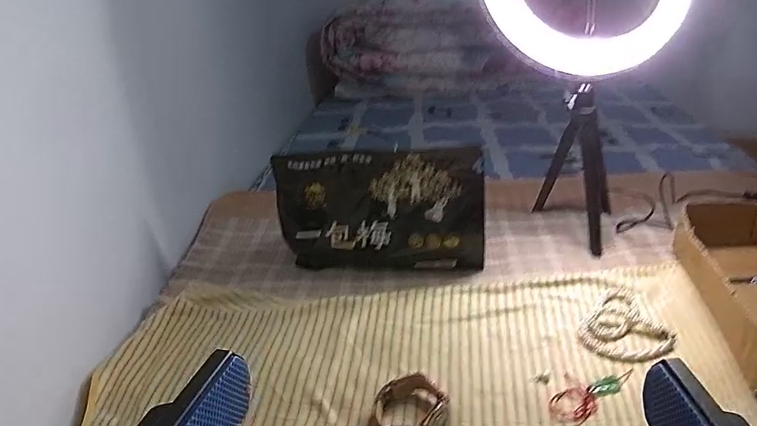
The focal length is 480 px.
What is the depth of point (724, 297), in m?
0.40
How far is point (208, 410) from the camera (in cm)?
8.8
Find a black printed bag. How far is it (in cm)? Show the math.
Pixel: (382, 216)
Endpoints: (277, 213), (486, 208)
Apparent size = √((486 - 277)² + (213 - 208)²) = 209 px
Actual size ≈ 23.9 cm
Depth = focal length × actual size / apparent size = 480 × 23.9 / 209 = 54.9 cm
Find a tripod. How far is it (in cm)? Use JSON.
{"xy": [591, 153], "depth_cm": 56.1}
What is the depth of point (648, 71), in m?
1.74
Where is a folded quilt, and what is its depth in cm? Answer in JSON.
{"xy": [409, 41], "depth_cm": 121.5}
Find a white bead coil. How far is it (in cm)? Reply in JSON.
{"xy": [621, 328], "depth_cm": 44.2}
